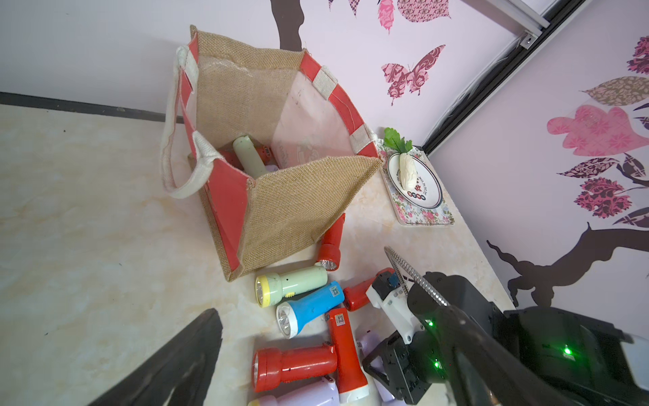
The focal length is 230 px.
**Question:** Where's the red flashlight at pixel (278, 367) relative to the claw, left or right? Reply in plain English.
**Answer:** Relative to my fingers, the red flashlight at pixel (278, 367) is on my left.

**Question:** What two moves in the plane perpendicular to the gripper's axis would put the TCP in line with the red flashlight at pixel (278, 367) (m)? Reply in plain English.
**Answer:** The alignment correction needed for the red flashlight at pixel (278, 367) in the end effector's frame is 0.06 metres left and 0.24 metres down.

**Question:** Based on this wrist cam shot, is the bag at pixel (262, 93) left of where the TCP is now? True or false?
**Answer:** True.

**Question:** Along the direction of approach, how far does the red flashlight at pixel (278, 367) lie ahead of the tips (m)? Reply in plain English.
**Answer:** The red flashlight at pixel (278, 367) lies ahead of the gripper tips, along the gripper axis, by 0.11 metres.

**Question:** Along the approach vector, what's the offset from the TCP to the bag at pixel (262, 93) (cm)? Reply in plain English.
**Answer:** Measured along the approach axis, the fingertips are short of the bag at pixel (262, 93) by 35 centimetres.

